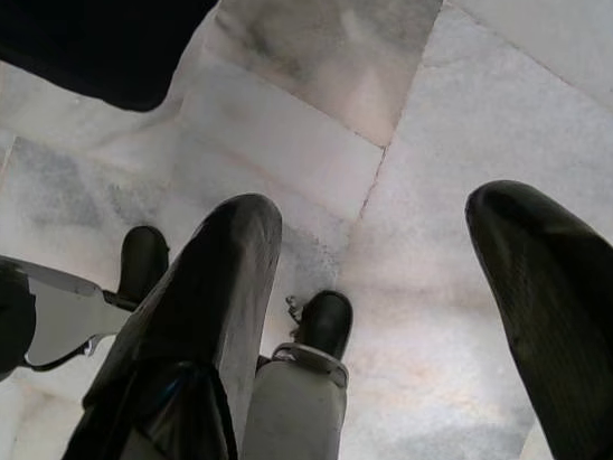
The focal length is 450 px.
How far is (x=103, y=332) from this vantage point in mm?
463

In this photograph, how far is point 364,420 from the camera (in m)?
0.66

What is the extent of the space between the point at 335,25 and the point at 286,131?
0.17 metres

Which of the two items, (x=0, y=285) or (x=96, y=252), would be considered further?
(x=96, y=252)

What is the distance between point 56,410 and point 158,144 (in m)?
0.43

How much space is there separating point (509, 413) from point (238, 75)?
0.61 m

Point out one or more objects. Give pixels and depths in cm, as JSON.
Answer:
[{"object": "white floor", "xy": [430, 83], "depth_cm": 63.0}]

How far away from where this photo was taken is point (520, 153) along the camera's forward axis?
2.046 ft

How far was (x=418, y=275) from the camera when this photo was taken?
2.105ft

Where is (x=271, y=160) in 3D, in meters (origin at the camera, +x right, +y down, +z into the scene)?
(-0.051, -0.100, 0.654)

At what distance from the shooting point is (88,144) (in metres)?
0.68

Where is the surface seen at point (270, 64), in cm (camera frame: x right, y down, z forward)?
(-5.2, -23.8, 64.9)

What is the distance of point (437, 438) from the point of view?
25.61 inches

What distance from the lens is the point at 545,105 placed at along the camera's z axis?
0.62m

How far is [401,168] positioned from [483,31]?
0.22m

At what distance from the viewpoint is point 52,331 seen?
412 mm

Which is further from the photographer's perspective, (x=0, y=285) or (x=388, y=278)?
(x=388, y=278)
